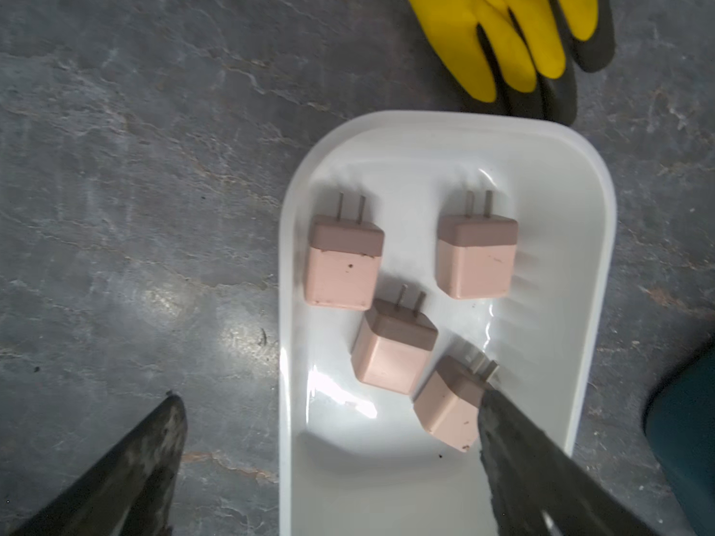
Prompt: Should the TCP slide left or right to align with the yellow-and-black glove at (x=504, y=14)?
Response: Right.

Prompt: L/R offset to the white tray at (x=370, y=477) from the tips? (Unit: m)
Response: Right 0.031 m.

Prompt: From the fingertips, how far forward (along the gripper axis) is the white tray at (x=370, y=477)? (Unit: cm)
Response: About 7.4 cm.

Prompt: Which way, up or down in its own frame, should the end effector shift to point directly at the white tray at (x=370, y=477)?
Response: Down.

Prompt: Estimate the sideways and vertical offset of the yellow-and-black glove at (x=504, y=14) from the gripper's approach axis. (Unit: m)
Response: Right 0.097 m, up 0.112 m.

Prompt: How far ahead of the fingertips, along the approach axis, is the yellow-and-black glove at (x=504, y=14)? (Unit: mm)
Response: About 147 mm.

